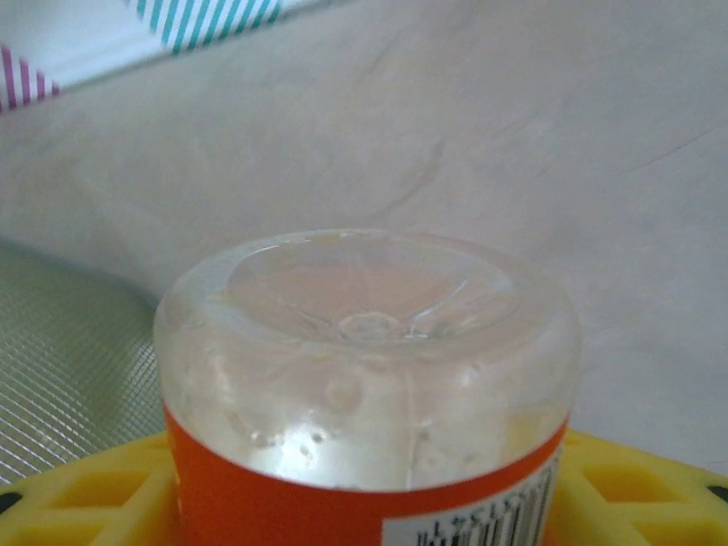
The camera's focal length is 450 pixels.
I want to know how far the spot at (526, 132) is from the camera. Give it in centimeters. 24.9
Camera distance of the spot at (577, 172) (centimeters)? 23.9
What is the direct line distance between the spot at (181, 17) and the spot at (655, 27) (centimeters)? 28.5
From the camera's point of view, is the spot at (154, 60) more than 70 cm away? No.
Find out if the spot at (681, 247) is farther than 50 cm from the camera No.
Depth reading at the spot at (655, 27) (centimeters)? 24.6
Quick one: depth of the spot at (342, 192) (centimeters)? 26.4
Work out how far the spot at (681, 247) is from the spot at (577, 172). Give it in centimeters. 6.3
